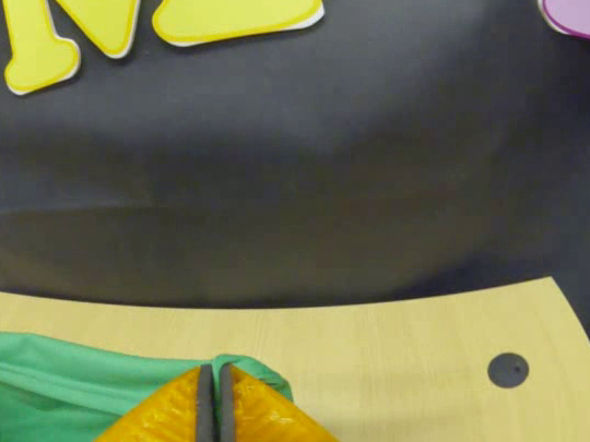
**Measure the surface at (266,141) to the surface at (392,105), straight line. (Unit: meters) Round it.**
0.12 m.

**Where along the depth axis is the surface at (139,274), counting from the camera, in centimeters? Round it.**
42 cm.

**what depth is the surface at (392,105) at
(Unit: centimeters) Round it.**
29 cm.

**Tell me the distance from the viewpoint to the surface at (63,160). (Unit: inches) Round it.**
13 in.

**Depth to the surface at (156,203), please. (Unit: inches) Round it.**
14 in.

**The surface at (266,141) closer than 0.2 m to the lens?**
No.

